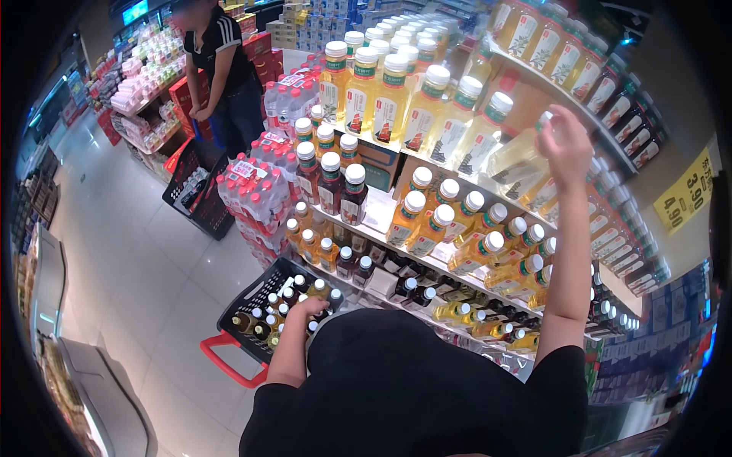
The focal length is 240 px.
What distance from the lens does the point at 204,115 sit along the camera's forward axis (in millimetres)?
887

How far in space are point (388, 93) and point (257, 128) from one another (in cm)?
112.5

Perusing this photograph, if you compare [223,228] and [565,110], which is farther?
[223,228]

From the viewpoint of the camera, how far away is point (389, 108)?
39.1cm

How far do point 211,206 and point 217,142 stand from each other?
1.307 ft

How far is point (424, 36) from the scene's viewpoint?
0.413 meters

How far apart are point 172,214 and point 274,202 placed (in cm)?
128.0

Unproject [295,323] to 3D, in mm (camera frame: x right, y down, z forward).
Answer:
(-174, 210, 486)

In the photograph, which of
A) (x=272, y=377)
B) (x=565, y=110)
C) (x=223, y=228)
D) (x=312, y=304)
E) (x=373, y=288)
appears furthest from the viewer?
(x=223, y=228)

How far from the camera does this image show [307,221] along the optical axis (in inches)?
34.56

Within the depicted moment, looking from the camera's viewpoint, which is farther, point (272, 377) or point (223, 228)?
point (223, 228)

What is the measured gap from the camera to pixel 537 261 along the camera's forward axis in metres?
0.433

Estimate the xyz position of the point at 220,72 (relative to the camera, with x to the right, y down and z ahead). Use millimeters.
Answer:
(-711, -753, 740)

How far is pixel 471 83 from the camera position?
12.64 inches

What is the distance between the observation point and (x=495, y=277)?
60.5 centimetres

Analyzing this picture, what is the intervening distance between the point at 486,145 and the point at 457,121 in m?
0.073

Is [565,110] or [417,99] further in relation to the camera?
[417,99]

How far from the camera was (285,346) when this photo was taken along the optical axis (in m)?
0.428

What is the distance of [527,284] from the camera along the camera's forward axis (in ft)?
1.645

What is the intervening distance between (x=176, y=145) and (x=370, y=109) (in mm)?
2284

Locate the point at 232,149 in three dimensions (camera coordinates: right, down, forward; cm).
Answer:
(-80.3, -47.2, 112.9)

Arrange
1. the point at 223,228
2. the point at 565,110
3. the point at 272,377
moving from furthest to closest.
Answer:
the point at 223,228
the point at 272,377
the point at 565,110

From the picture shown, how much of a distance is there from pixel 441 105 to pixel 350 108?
0.595 ft
